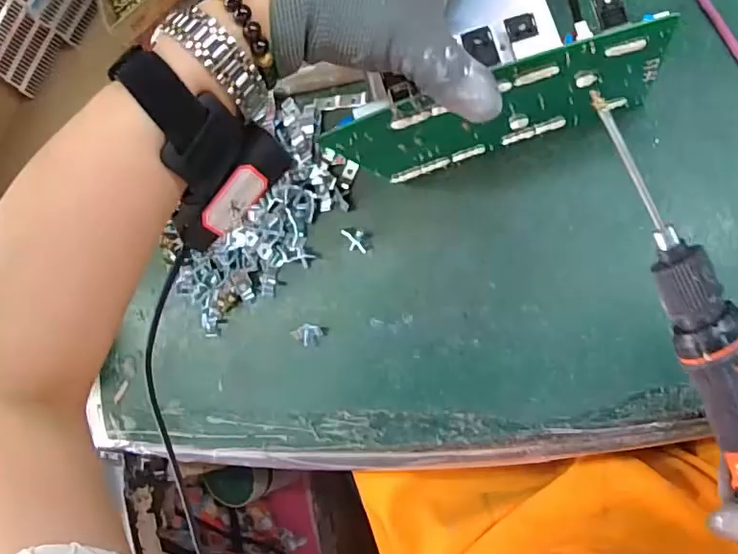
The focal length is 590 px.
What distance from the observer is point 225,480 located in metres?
0.721

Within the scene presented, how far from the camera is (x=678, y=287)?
0.256 m

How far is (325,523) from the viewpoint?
2.864 feet

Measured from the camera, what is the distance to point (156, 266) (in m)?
0.518

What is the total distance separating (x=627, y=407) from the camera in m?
0.360

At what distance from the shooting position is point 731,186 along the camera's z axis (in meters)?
0.349

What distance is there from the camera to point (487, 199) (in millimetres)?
417

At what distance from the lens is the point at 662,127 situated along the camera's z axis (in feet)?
1.221
